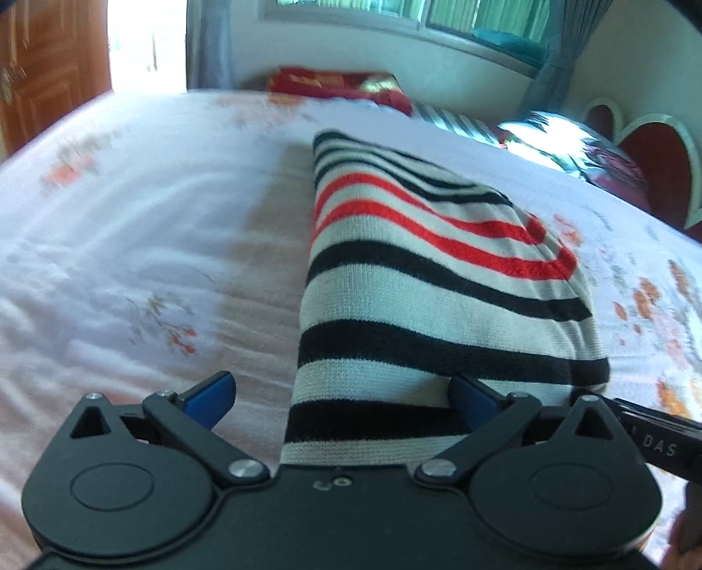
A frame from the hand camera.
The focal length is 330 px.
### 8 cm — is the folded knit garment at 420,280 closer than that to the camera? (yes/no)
no

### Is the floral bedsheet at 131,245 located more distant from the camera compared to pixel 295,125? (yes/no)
no

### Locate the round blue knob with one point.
not in this picture

